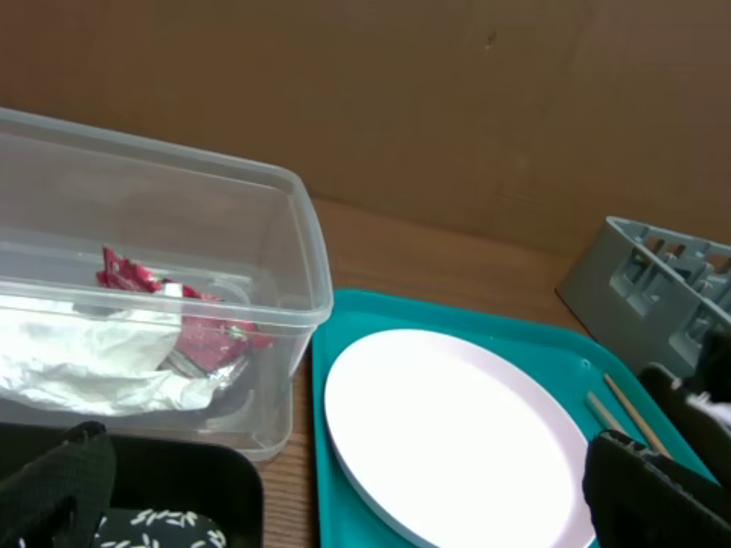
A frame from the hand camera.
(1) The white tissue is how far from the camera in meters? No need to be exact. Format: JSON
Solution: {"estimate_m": 0.25}
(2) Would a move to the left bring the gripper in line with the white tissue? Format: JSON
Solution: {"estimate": true}
